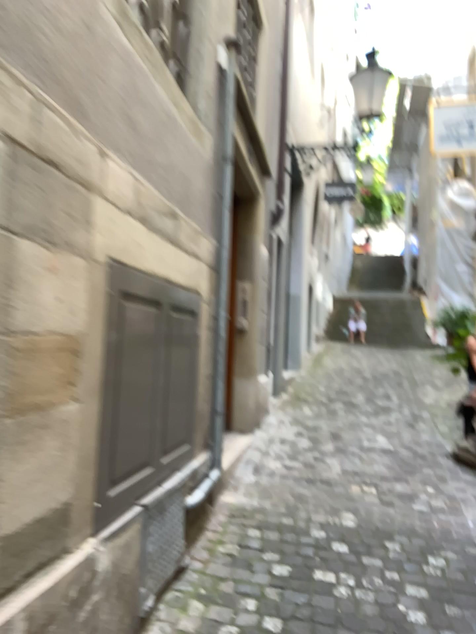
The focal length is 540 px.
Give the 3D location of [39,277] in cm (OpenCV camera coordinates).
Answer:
(-49, -9, 132)

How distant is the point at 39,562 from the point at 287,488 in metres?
2.31

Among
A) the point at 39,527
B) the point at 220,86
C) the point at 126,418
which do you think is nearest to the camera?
the point at 39,527

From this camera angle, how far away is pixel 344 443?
445cm

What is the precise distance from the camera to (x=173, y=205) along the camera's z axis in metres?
2.41

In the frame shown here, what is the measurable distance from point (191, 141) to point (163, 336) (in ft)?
3.44

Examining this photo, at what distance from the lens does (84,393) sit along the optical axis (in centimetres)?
157

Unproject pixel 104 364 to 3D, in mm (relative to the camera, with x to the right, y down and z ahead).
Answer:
(-429, 156, 1704)

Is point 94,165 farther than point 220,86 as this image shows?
No

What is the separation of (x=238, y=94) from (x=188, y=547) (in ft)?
9.43

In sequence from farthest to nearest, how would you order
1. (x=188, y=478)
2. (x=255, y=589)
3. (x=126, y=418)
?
(x=188, y=478) → (x=255, y=589) → (x=126, y=418)

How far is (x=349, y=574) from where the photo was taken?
246cm

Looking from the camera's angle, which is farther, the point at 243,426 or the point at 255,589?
the point at 243,426

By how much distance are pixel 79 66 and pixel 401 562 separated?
8.27 ft

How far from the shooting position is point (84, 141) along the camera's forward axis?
1541 millimetres

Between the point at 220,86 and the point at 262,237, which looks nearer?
the point at 220,86

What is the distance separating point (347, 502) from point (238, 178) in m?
2.74

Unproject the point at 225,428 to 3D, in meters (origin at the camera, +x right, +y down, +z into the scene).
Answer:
(-0.12, 0.98, 4.62)

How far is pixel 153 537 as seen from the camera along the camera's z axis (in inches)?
83.2

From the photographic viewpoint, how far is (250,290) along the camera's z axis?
4895 millimetres

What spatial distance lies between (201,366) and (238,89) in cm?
199

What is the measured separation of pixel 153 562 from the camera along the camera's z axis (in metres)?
2.14

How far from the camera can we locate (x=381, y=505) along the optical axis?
3.26m
